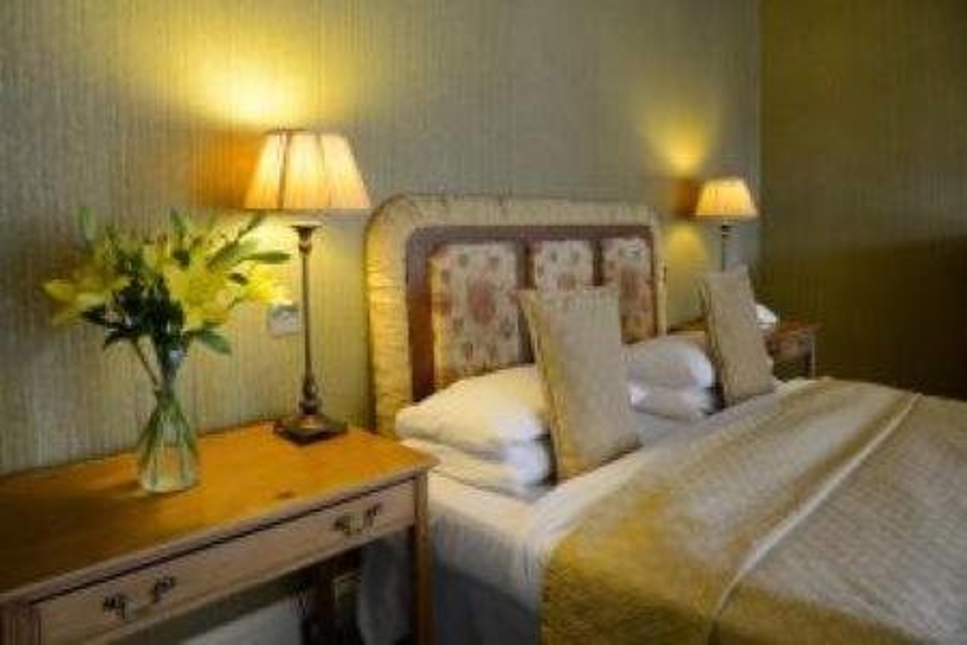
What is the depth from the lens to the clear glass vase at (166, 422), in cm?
146.1
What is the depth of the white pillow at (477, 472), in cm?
189.2
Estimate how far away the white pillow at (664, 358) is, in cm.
244.5
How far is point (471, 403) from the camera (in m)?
1.96
